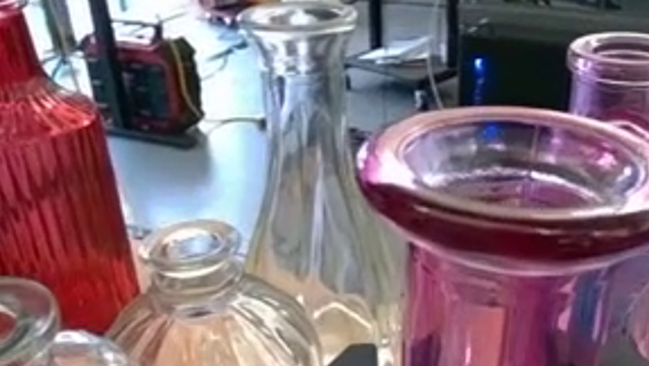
Range to point x=512, y=132? Roughly is fine.
Answer: 85 millimetres
Find the real distance, not the image one, between point x=559, y=267 and the pink-purple vase at x=521, y=297. Roughly is fine.
Answer: 7 millimetres
Which of the pink-purple vase at x=521, y=297 or point x=476, y=21 is the shorter distance from the camera?
Answer: The pink-purple vase at x=521, y=297
What's the range from the camera to point x=338, y=116? Roughly is fine.
Answer: 236 millimetres
Does point x=559, y=267 lie farther from the camera than point x=215, y=37?
Answer: No
Point x=412, y=312 and point x=338, y=116: distance? Roughly is fine.
Answer: 156 millimetres
What distance separates point x=215, y=37 from point x=514, y=263? Roughly is fine.
Answer: 4760 millimetres
Depth reading at point x=514, y=263? Roughly is fine.
Answer: 71 millimetres
